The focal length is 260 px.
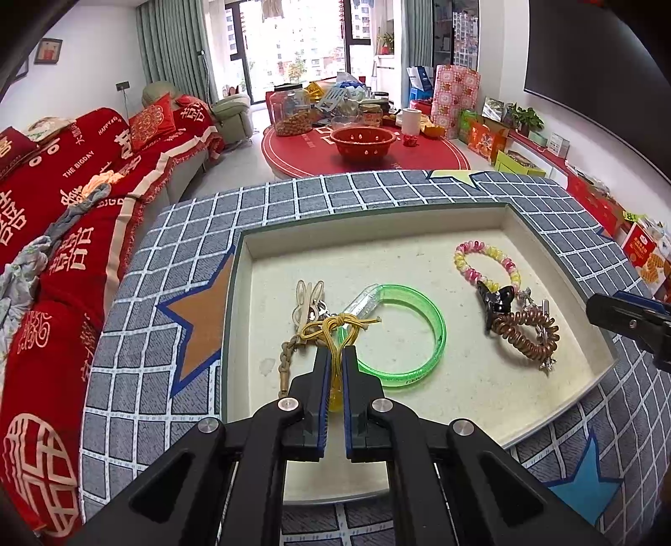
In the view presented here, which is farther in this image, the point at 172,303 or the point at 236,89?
the point at 236,89

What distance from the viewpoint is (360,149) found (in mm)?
593

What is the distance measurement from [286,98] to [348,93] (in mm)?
290

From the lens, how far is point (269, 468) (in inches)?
1.91

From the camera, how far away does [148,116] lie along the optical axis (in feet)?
3.871

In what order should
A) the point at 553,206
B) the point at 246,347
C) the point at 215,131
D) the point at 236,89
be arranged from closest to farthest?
1. the point at 246,347
2. the point at 553,206
3. the point at 215,131
4. the point at 236,89

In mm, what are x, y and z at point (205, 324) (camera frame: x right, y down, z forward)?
(-113, 32, 199)

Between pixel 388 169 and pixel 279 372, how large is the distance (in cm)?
61.3

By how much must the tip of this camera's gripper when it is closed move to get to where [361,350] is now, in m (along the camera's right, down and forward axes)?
(0.016, 0.008, 0.044)

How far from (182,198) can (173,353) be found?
1805 millimetres

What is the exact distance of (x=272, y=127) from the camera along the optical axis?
3.263 feet

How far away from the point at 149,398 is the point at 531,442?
0.291 metres

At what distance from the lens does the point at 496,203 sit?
240mm

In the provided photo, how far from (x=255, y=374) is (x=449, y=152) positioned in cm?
86.9

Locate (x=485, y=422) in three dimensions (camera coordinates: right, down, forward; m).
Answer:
(0.097, 0.088, 0.134)

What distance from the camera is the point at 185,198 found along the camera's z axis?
1.521 m

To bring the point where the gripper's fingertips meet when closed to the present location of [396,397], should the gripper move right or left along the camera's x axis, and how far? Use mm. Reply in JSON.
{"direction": "right", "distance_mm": 37}

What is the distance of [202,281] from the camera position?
0.231 meters

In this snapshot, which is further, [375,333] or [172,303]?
[172,303]

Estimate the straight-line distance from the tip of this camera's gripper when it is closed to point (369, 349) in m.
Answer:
0.050

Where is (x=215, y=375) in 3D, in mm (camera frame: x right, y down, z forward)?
(-91, 65, 169)

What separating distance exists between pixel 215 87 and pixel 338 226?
3282 mm

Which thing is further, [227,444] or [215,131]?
[215,131]

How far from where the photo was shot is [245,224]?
0.952ft

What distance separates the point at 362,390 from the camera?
0.085 meters

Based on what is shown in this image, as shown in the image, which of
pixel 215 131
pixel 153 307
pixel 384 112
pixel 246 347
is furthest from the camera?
pixel 215 131

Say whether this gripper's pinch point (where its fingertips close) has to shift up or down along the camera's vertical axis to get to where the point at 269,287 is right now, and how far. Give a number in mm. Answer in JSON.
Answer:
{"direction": "up", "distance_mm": 34}
